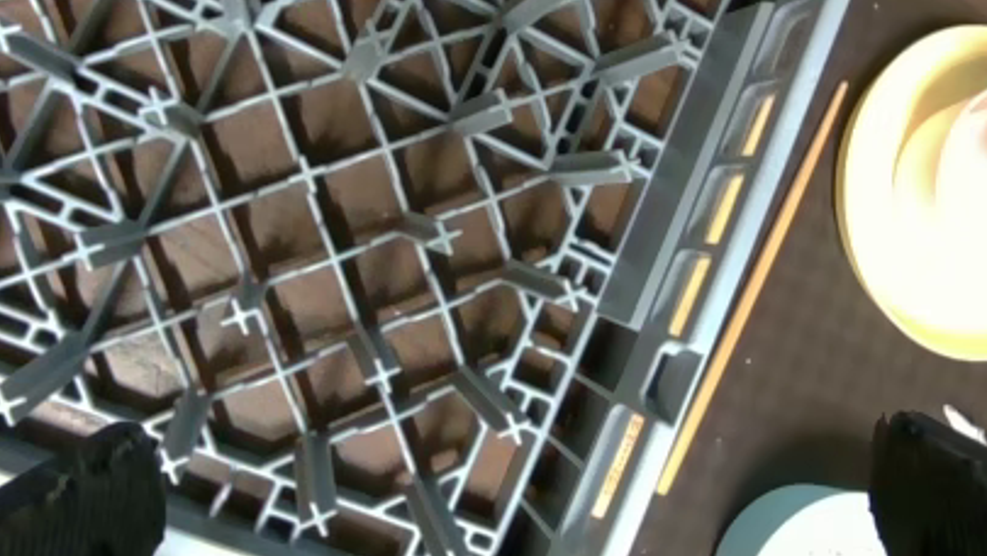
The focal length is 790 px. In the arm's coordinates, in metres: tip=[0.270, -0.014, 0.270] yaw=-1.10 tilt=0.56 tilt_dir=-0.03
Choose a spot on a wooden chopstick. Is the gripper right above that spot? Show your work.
Wooden chopstick: at (829, 118)
Where the gripper would land: (329, 270)
Offset right in the picture ≈ 0.264 m
Offset up in the picture ≈ 0.079 m
Picture right, in the arm's axes = (cos(yaw), sin(yaw)) = (cos(-1.10), sin(-1.10)) = (0.454, -0.891)
Picture up, in the arm's axes = (-sin(yaw), cos(yaw)) = (0.891, 0.454)
Move = offset right · picture right + offset up · picture up = 0.264 · (0.454, -0.891) + 0.079 · (0.891, 0.454) = (0.190, -0.199) m
New position = tip + move = (0.270, -0.014) + (0.190, -0.199) = (0.460, -0.213) m
Distance to move = √(0.190² + (-0.199)²) = 0.275 m
Lined up (within 0.02 m)? 0.275 ≥ 0.02, so no
